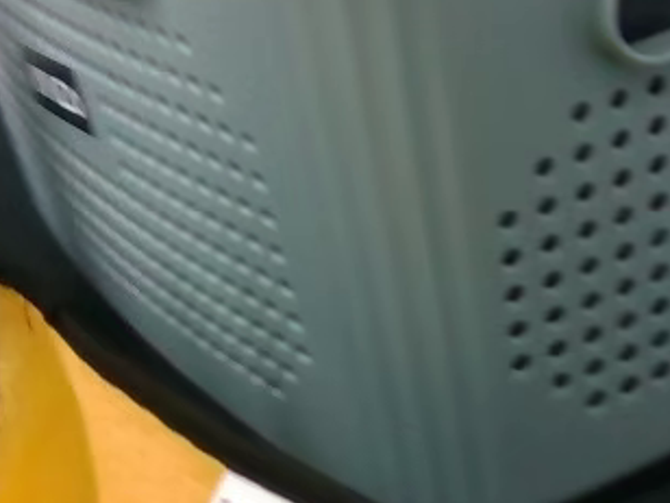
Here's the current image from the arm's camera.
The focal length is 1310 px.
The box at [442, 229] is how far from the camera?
31.5 centimeters
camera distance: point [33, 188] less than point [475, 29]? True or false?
False
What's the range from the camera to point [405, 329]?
33.4 centimeters
